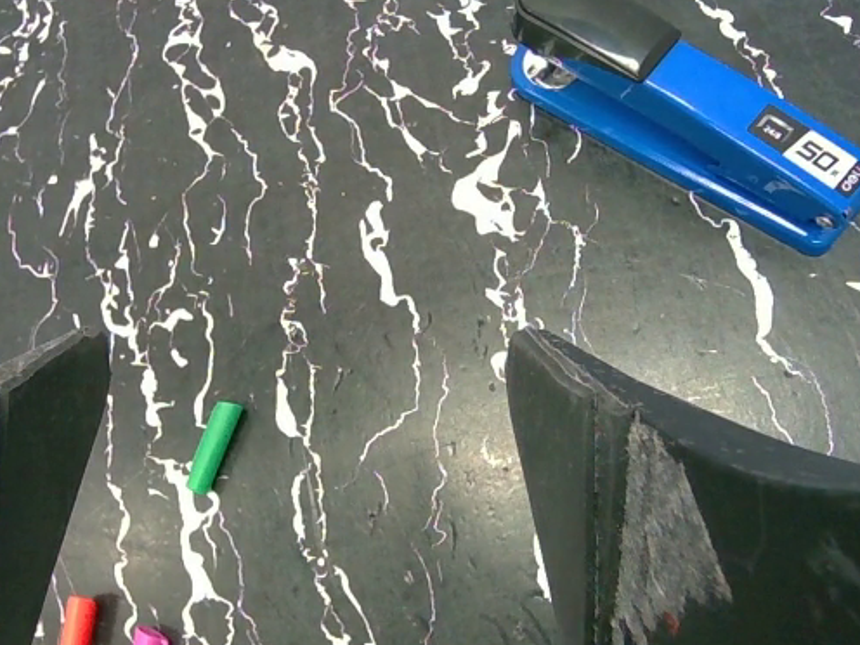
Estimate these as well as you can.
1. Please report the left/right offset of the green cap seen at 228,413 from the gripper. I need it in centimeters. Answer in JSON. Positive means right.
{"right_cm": -4.2}
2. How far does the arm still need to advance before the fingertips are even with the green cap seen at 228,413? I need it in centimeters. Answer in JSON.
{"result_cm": 6.1}
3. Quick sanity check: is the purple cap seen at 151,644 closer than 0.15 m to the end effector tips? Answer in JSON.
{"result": false}
